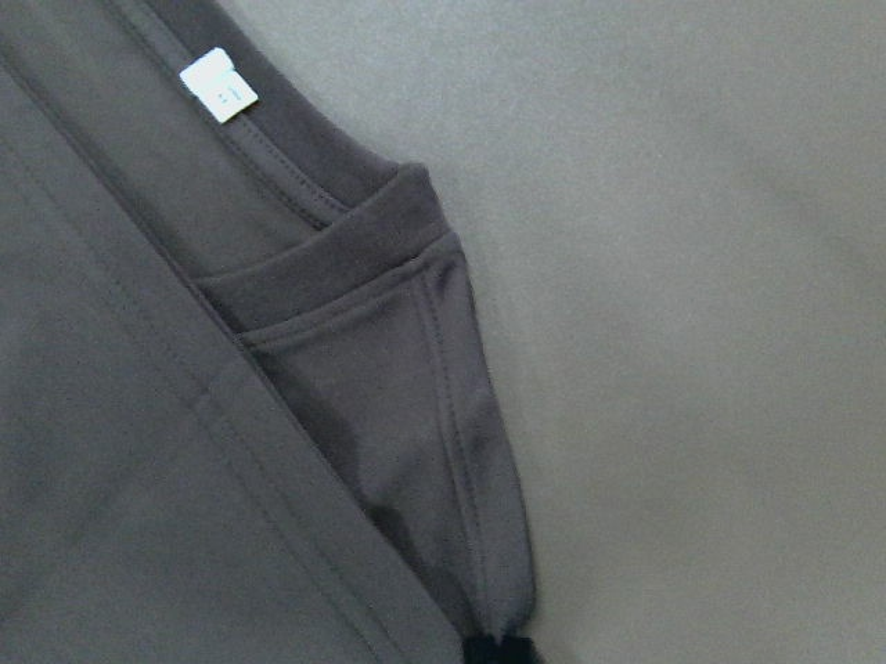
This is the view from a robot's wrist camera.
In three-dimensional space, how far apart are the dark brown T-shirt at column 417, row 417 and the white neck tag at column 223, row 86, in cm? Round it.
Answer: 10 cm.
